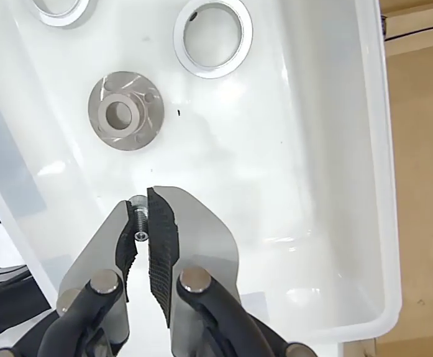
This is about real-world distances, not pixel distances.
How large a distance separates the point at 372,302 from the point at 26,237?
0.20 meters

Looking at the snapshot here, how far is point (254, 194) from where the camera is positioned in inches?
9.71

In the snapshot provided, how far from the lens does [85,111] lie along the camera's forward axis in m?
0.22

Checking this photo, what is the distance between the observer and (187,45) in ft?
0.68

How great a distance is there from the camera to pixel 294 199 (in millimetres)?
248

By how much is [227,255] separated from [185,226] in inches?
0.69

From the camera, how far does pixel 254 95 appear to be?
0.726 feet

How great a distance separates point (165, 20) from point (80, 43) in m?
0.06

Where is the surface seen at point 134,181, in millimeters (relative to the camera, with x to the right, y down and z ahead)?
(-71, 2, 243)

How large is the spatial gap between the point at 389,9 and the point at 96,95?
0.647ft

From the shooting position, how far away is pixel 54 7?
0.635 ft

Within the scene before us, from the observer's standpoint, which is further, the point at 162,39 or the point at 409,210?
the point at 409,210

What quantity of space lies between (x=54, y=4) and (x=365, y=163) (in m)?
0.21

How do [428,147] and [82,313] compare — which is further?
[428,147]

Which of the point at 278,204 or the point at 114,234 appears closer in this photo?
the point at 114,234

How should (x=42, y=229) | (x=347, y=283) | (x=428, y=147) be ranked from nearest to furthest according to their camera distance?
(x=42, y=229) < (x=347, y=283) < (x=428, y=147)

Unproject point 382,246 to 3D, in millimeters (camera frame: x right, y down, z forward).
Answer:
(79, 33, 152)

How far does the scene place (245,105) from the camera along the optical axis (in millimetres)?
223

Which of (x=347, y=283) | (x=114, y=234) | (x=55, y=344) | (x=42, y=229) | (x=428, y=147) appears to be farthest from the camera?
(x=428, y=147)

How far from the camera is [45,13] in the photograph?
18.7 centimetres

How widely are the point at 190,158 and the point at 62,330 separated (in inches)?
7.10

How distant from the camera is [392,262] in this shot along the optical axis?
0.507ft

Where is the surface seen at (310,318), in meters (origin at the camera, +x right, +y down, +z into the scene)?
(0.058, 0.088, 0.188)
